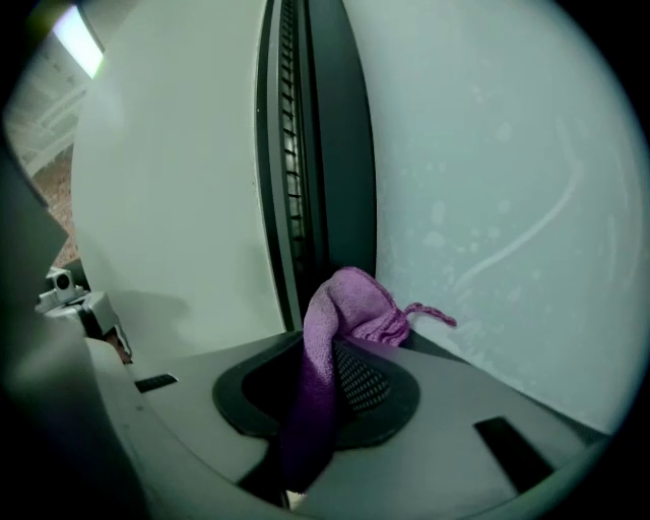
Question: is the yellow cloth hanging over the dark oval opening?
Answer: The cloth draped over the dark oval opening is purple, not yellow.

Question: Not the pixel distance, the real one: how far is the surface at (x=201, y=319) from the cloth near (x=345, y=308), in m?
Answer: 0.245 metres

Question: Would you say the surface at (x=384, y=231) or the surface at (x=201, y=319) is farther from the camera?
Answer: The surface at (x=201, y=319)

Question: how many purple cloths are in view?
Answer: There is one purple cloth.

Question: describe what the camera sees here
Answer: A purple cloth is draped over a dark oval opening in a grey surface, with pale panels and a dark vertical strip behind it.

